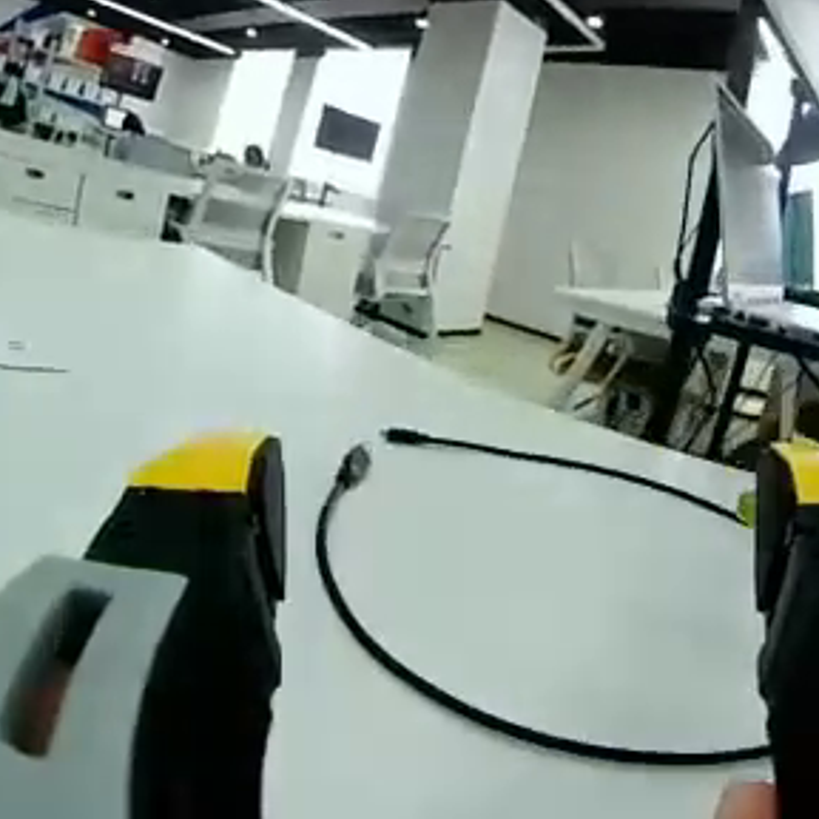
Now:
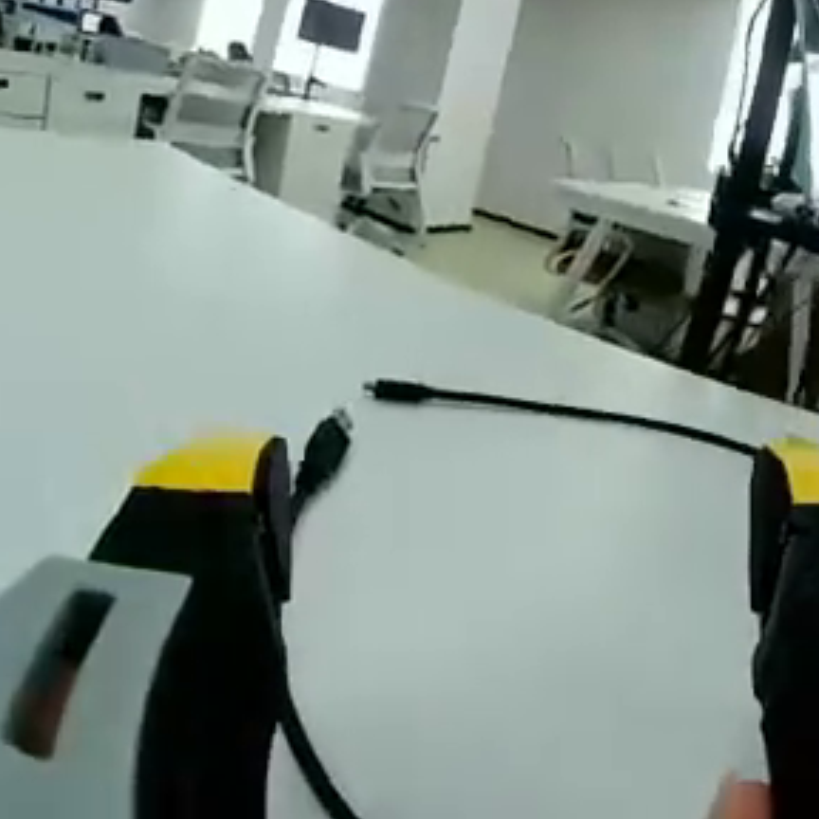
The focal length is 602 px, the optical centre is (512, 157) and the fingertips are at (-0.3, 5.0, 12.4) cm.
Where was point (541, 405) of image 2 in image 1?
[519, 453]
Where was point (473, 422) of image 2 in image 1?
[464, 466]
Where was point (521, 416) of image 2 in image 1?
[503, 462]
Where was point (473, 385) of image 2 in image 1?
[462, 436]
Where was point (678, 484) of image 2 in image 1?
[651, 531]
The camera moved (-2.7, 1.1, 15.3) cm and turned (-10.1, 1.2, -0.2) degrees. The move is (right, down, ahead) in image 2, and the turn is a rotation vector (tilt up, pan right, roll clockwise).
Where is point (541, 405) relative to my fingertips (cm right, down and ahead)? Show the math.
Match in image 1: (519, 453)
Lens distortion: too large to triangulate
Estimated depth ≈ 33.4 cm
Right of the camera ≈ 1.7 cm
Down from the camera ≈ 14.6 cm
Offset = (right, down, depth) - fingertips = (1.7, 14.6, 33.4) - (-0.3, 5.0, 12.4) = (2.0, 9.6, 21.0) cm
Between the fingers? no
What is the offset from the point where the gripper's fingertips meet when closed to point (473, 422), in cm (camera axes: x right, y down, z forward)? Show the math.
Match in image 1: (464, 466)
Lens distortion: too large to triangulate
Estimated depth ≈ 30.7 cm
Right of the camera ≈ -2.1 cm
Down from the camera ≈ 14.5 cm
Offset = (right, down, depth) - fingertips = (-2.1, 14.5, 30.7) - (-0.3, 5.0, 12.4) = (-1.8, 9.5, 18.3) cm
Between the fingers? no
